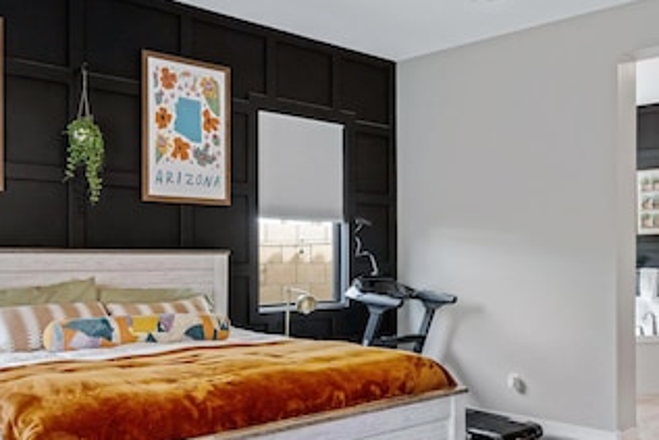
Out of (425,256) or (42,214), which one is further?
(425,256)

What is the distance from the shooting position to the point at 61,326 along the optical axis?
150 inches

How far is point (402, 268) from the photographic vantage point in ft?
21.4

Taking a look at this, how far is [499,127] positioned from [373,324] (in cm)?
178

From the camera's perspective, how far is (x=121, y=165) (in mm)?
4888

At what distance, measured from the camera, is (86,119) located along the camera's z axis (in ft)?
15.2

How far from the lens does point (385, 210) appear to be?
21.4 feet

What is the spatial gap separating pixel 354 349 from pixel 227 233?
6.46ft

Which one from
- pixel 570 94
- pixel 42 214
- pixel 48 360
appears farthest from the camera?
pixel 570 94

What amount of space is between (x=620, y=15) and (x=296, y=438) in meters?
3.71

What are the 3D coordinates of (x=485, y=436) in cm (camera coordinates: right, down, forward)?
(101, 141, 488)

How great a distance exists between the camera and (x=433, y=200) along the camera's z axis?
630 cm

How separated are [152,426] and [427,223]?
4093 millimetres

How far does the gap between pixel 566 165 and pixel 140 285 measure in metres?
3.01

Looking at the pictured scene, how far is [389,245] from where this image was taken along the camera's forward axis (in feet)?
21.5

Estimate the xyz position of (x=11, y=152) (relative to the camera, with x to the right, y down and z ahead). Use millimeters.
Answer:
(-1781, -374, 4422)

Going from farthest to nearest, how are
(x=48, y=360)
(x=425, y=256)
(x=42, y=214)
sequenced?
(x=425, y=256) → (x=42, y=214) → (x=48, y=360)

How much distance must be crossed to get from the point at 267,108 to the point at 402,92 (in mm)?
1423

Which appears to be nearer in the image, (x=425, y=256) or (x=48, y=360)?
(x=48, y=360)

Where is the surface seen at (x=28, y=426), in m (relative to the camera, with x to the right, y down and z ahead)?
(-0.92, 0.63, 2.36)

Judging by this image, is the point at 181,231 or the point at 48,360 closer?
the point at 48,360

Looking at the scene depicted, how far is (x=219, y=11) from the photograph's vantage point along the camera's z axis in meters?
5.36

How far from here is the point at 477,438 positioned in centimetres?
492
